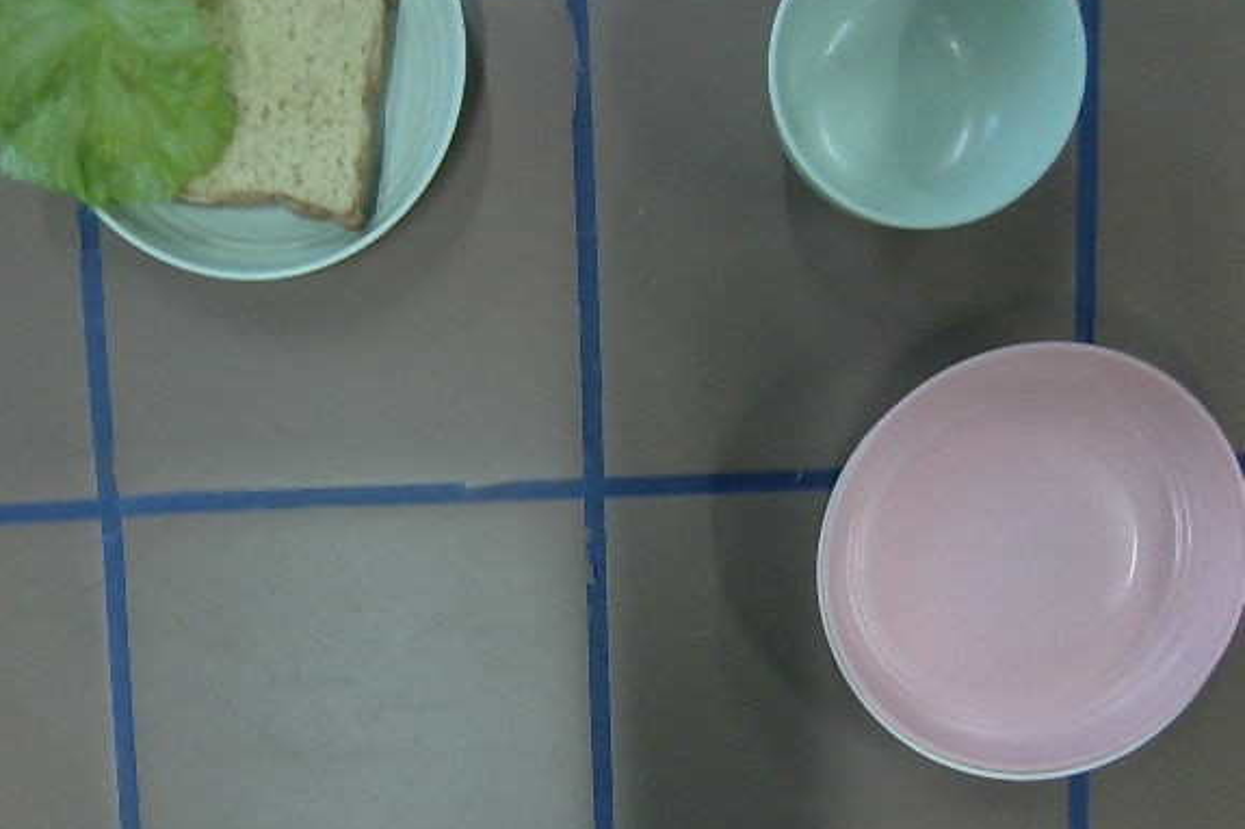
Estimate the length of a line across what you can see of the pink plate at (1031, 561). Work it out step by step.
Physical size ≈ 20.6 cm
Edge pixels: (1031, 345), (1031, 778)
Size in pixels = 778 - 345 = 433 px
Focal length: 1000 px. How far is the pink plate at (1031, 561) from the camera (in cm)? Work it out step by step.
Distance from the camera = focal length * physical size / size in pixels = 1000 * 20.6 / 433 = 47.6 cm
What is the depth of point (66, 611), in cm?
50.7
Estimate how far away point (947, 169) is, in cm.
47.4
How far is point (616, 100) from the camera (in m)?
0.49
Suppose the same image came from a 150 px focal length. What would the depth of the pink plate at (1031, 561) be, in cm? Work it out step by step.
Distance from the camera = focal length * physical size / size in pixels = 150 * 20.6 / 433 = 7.1 cm
